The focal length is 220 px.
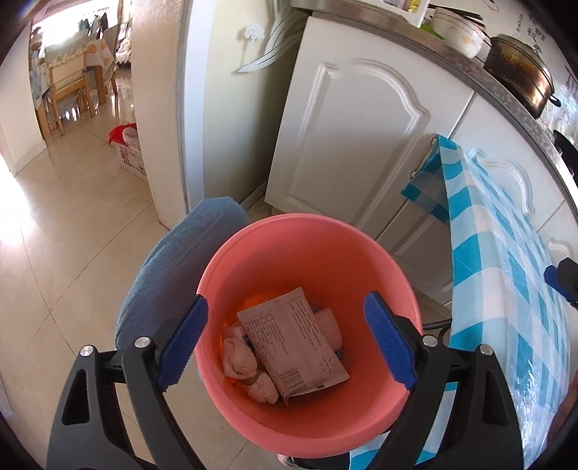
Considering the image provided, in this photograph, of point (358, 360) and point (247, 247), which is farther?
point (358, 360)

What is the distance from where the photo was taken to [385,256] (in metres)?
0.218

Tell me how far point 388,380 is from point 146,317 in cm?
24.3

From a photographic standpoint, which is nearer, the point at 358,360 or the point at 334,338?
the point at 358,360

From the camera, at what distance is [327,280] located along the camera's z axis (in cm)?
28.4

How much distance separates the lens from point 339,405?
0.187m

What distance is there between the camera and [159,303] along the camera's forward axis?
0.186 m

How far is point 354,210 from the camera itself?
63.7 cm

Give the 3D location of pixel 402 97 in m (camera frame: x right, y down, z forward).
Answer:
(0.254, -0.300, 0.361)

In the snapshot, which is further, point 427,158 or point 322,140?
point 322,140

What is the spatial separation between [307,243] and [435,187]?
409mm

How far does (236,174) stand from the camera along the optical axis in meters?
0.687

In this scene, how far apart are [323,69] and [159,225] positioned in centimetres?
76.0

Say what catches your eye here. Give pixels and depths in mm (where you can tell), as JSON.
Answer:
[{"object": "white basket", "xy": [128, 156], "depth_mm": 808}, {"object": "checked table", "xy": [506, 297]}, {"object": "salmon-pink bucket", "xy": [253, 235], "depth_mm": 207}, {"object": "flat wipes packet", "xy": [293, 340], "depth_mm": 263}, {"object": "pot", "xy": [517, 72]}]

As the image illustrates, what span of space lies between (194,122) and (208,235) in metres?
0.261

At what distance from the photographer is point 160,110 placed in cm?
34.4

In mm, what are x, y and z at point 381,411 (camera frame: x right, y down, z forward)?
(79, 144, 127)

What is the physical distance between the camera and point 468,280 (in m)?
0.163
